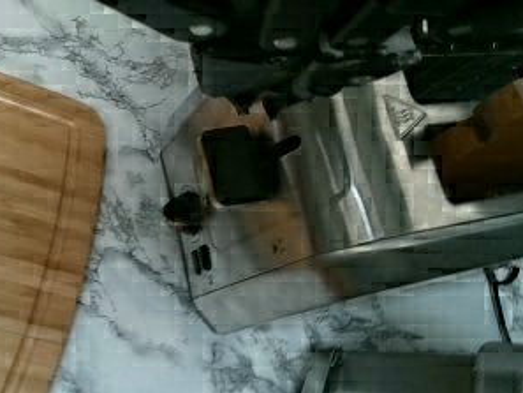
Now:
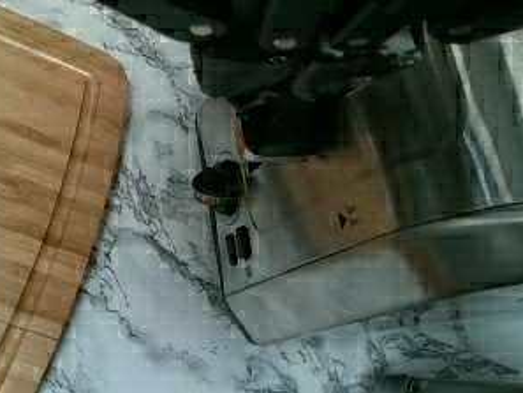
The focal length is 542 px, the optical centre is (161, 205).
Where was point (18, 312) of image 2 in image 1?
[30, 325]
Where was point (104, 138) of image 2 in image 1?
[88, 175]
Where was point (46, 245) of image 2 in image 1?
[48, 269]
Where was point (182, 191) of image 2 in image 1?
[152, 212]
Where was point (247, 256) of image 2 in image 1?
[208, 268]
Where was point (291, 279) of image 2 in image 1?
[241, 287]
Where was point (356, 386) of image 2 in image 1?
[297, 359]
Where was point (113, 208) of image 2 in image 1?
[98, 232]
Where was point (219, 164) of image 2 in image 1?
[182, 194]
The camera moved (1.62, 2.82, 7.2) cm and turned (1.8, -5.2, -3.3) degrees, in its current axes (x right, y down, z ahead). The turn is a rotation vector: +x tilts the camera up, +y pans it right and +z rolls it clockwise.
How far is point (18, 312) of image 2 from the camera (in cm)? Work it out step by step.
Match in image 1: (30, 325)
Lens distortion: small
With the camera's turn undone = (30, 325) rotated by (-1.8, 5.2, 3.3) degrees = (73, 334)
Disparity in x = 73 - 18 = 55 px
Pixels from centre = 73 - 161 = -88 px
Depth = (focal length * move right - pixels from centre * move ahead) / disparity = (542 * 1.62 - (-88) * 7.2) / 55 = (878.04 - (-633.6)) / 55 = 1511.64 / 55 = 27.5 cm
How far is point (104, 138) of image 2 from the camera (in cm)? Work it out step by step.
Match in image 1: (88, 175)
Lens distortion: small
With the camera's turn undone = (88, 175) rotated by (-1.8, 5.2, 3.3) degrees = (139, 190)
Disparity in y = 190 - 138 = 52 px
Pixels from centre = 190 - 205 = -15 px
Depth = (focal length * move down - pixels from centre * move ahead) / disparity = (542 * 2.82 - (-15) * 7.2) / 52 = (1528.44 - (-108)) / 52 = 1636.44 / 52 = 31.5 cm
